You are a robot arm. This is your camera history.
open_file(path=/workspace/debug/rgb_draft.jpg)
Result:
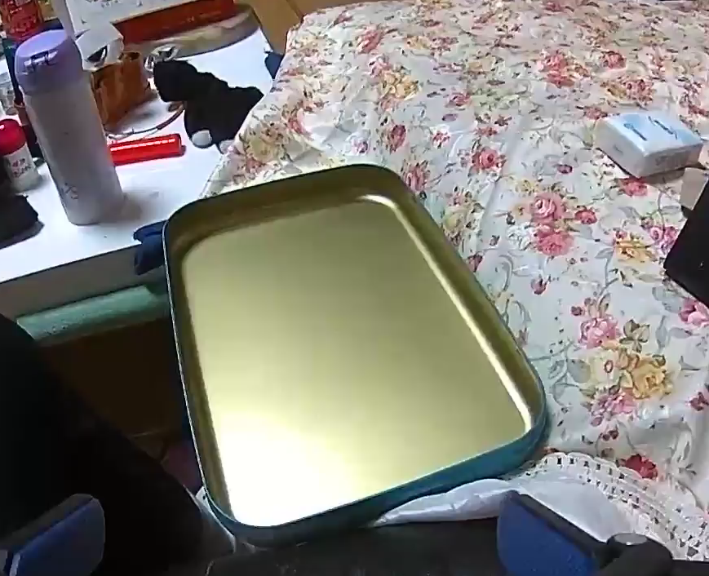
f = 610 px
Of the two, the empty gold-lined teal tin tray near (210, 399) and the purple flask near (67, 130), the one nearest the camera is the empty gold-lined teal tin tray.
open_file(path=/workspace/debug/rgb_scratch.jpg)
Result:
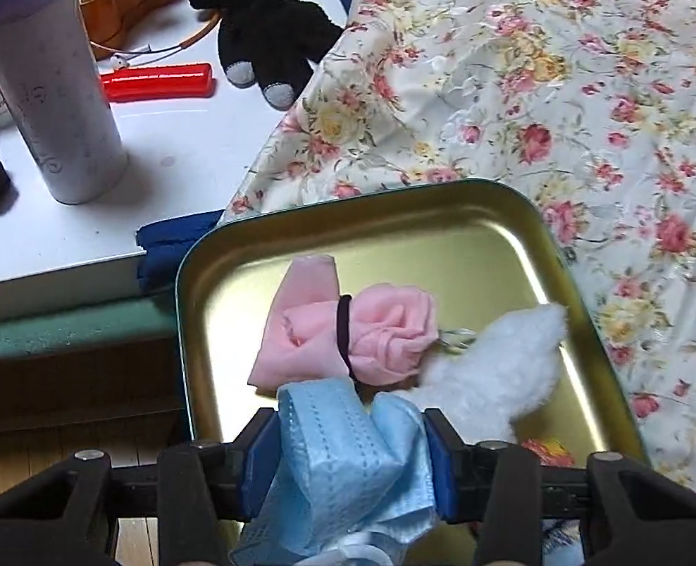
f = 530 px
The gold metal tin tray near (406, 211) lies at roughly 290 mm from the camera.
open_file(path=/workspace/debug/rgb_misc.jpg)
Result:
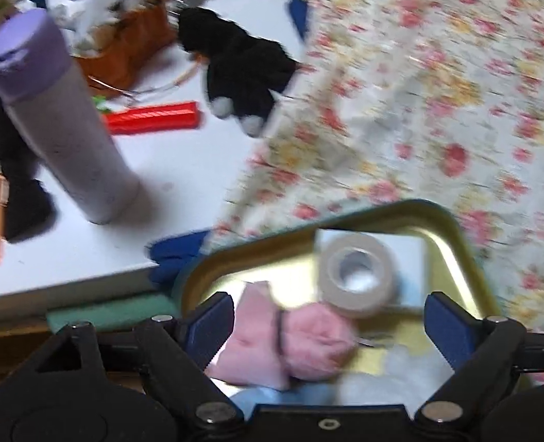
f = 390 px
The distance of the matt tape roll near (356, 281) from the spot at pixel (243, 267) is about 86 mm.
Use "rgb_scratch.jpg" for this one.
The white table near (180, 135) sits 344 mm from the camera.
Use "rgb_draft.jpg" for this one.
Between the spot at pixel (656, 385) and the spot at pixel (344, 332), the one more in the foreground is the spot at pixel (656, 385).
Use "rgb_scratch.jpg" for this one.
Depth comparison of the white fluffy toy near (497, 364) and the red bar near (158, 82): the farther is the red bar.
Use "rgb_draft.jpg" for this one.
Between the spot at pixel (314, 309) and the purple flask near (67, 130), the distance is 266 mm.
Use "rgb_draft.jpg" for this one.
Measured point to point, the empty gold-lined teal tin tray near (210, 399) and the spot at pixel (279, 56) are 561 mm apart.
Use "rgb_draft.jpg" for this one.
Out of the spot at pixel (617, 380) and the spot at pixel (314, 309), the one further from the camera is the spot at pixel (314, 309).
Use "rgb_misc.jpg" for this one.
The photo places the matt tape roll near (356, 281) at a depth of 212 mm.
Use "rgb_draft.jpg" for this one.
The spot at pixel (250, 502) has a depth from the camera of 316 mm.
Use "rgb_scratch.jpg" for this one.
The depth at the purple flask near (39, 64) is 221 mm.
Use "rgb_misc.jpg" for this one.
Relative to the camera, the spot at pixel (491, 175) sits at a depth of 228 mm.
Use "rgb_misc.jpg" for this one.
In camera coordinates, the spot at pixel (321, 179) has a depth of 286 mm.
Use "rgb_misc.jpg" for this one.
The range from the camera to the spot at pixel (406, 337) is 213 mm.
